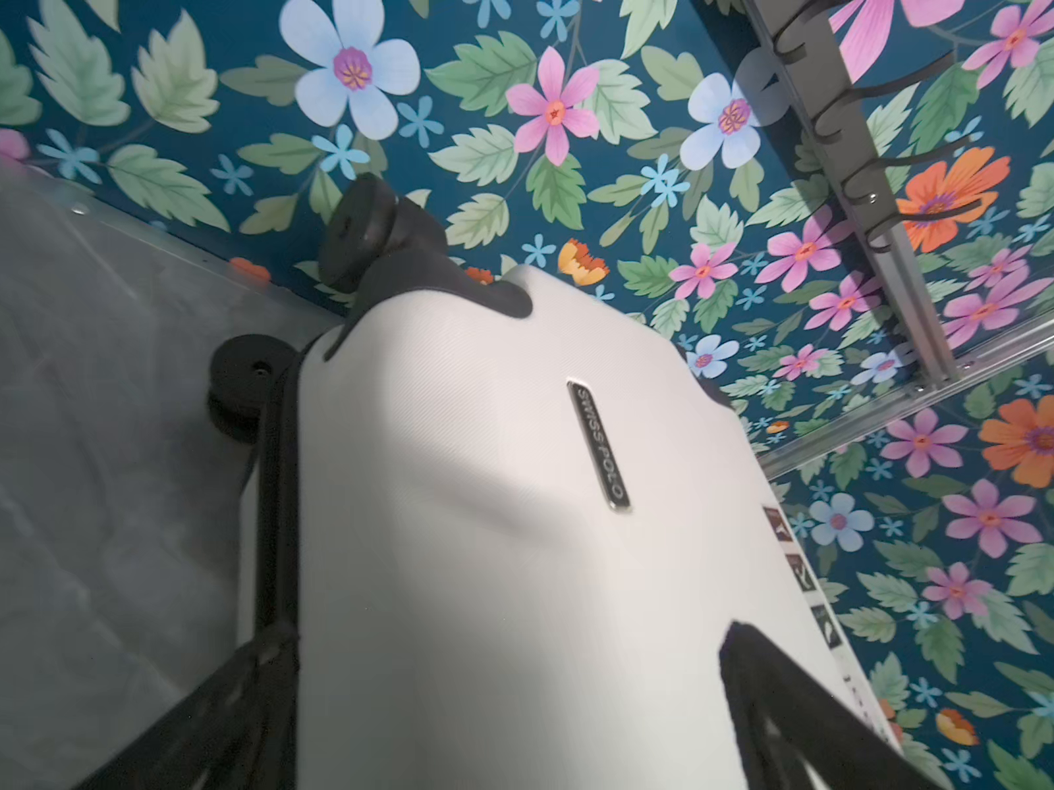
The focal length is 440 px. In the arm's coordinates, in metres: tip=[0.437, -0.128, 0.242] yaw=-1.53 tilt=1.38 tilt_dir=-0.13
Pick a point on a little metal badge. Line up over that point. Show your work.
Little metal badge: pixel (597, 445)
Spot straight below the gripper: below the image
Gap right in the image: about 0.058 m
Gap up in the image: about 0.098 m
Image right, in the arm's axes = (cos(yaw), sin(yaw)) = (cos(-1.53), sin(-1.53)) = (0.041, -0.999)
Image up, in the arm's axes = (-sin(yaw), cos(yaw)) = (0.999, 0.041)
Move = gap right * image right + gap up * image up = 0.058 * (0.041, -0.999) + 0.098 * (0.999, 0.041) = (0.100, -0.054) m
Target = tip + move = (0.437, -0.128) + (0.100, -0.054) = (0.537, -0.182) m
Distance to move = sqrt(0.100^2 + (-0.054)^2) = 0.114 m
Lined up before the move (within 0.02 m)? 0.114 >= 0.02, so no
